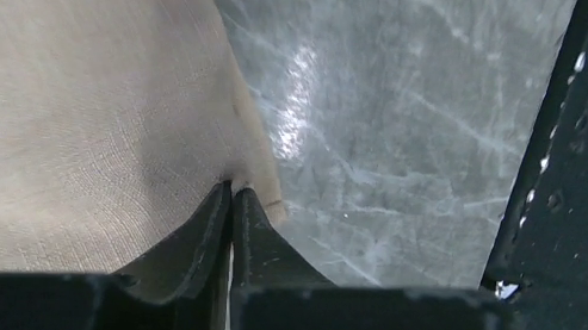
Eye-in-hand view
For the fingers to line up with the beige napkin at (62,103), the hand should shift 2.0 in left.
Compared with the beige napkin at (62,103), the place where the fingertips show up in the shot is lower.
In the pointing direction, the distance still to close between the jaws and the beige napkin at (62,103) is 0.6 in.
